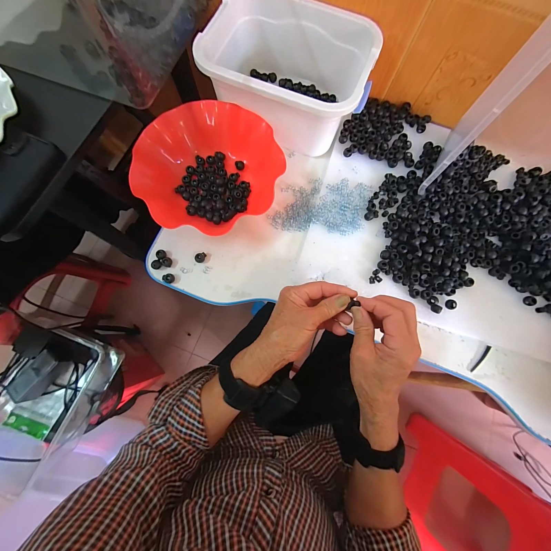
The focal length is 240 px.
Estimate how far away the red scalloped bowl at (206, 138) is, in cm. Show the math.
Edge pixels: (129, 167), (285, 167)
Physical size ≈ 25.7 cm
Size in the image = 285 − 129 = 156 px
Distance = focal length × physical size / size in the image = 240 × 25.7 / 156 = 39.5 cm
